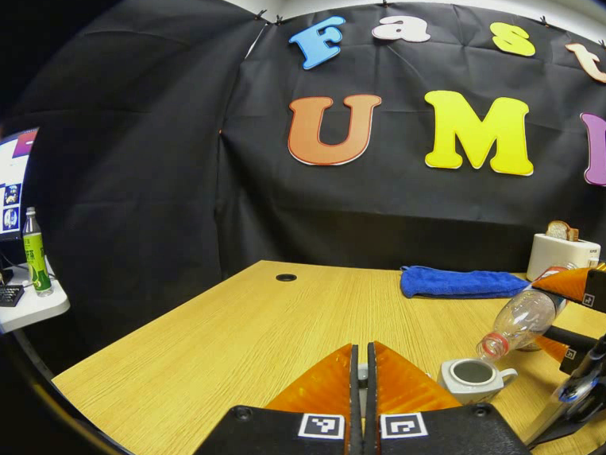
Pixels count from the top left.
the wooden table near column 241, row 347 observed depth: 30 centimeters
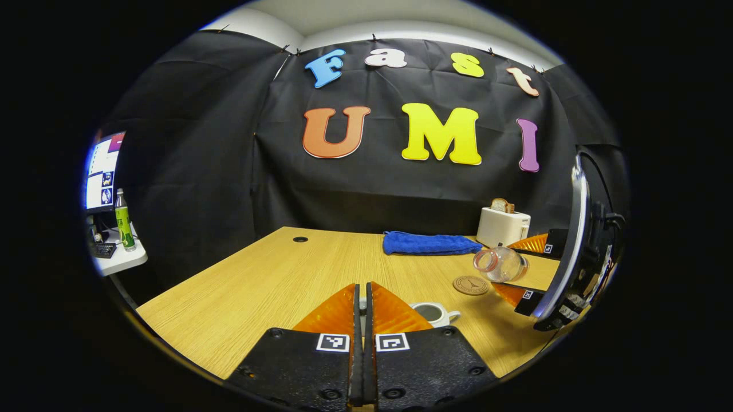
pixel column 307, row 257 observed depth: 46 centimeters
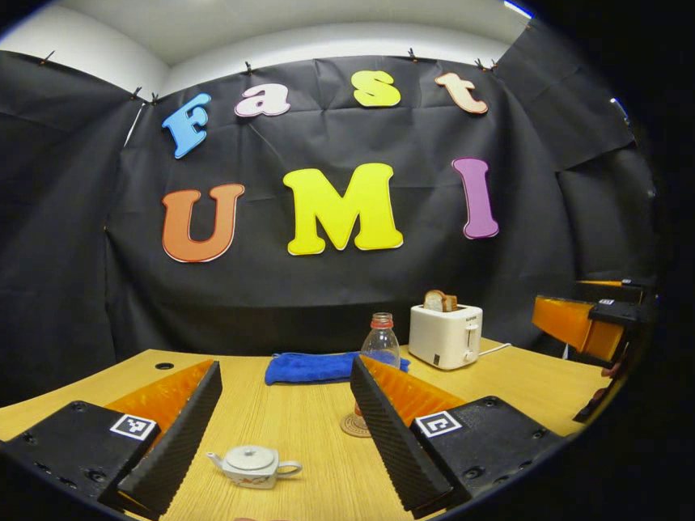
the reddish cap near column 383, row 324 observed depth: 33 centimeters
